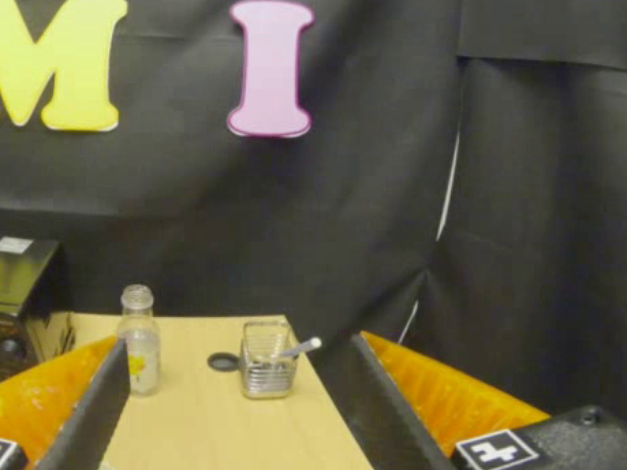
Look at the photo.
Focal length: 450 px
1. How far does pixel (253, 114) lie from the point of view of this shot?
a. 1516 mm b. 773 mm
b.
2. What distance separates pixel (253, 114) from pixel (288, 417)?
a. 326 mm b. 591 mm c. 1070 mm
b.
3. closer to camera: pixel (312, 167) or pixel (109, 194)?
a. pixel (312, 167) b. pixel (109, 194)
b.
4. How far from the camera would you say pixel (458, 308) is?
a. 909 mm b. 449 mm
a.
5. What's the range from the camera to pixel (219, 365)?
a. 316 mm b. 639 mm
b.
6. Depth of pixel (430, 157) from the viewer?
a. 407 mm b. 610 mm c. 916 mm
c.
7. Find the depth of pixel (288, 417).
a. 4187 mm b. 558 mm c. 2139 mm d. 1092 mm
b.
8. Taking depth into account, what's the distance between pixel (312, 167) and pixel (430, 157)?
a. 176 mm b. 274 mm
b.
